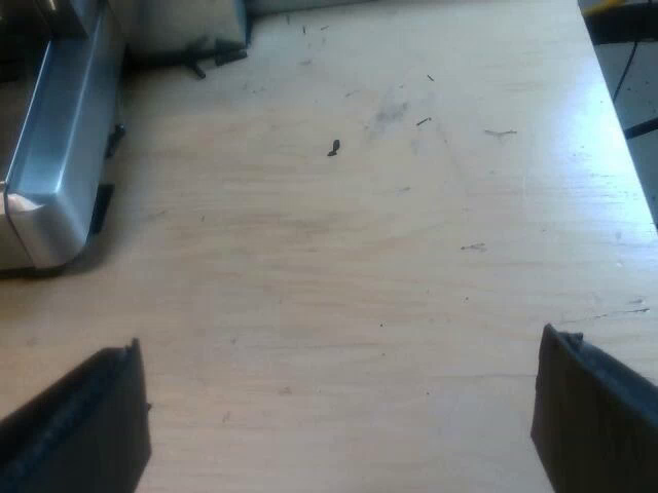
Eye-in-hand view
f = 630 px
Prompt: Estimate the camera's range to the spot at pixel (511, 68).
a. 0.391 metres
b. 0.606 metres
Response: a.

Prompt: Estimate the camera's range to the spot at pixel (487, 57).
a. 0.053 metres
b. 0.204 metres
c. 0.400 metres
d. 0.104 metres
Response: c.

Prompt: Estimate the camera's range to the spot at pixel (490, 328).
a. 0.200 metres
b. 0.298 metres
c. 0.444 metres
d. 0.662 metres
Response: b.

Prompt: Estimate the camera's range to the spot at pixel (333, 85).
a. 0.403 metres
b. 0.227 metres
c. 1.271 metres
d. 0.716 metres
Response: a.

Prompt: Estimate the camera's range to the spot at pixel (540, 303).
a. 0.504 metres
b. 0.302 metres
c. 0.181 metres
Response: b.

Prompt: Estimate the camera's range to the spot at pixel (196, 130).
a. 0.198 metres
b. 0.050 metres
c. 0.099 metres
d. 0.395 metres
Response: d.

